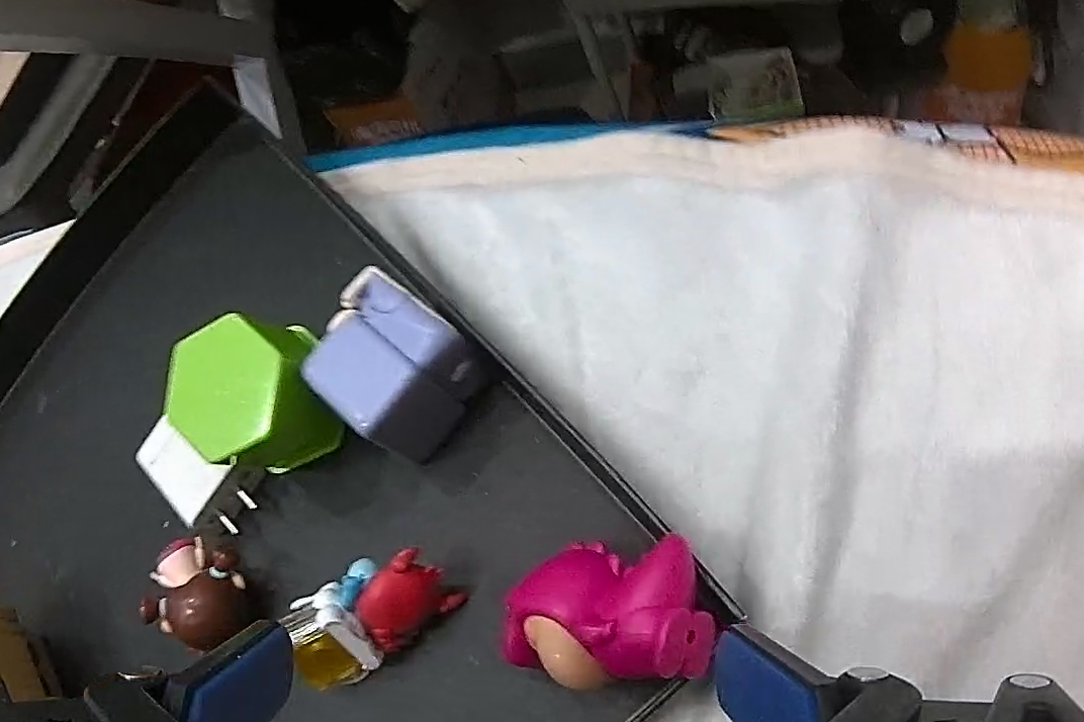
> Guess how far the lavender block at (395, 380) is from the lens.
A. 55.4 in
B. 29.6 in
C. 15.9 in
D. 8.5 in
D. 8.5 in
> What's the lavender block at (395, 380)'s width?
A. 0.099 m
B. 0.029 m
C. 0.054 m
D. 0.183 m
C. 0.054 m
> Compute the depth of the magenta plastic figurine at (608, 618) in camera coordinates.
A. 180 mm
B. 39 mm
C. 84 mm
A. 180 mm
